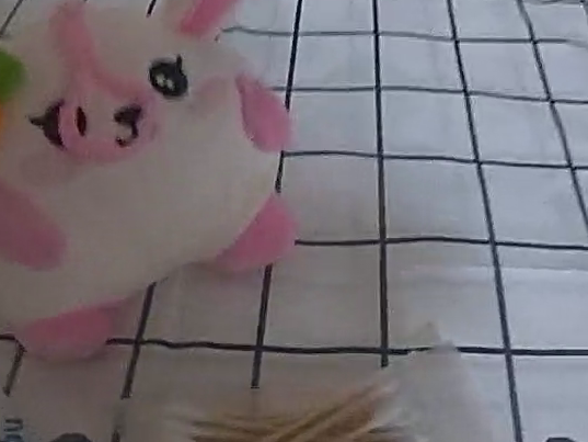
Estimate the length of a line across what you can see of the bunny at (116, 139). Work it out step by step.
Real span ≈ 8.2 cm
Endpoints: (64, 3), (167, 273)
Span in pixels = √((167 - 64)² + (273 - 3)²) = 289 px
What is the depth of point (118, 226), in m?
0.215
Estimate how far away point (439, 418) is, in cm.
23.0
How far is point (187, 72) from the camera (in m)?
0.223
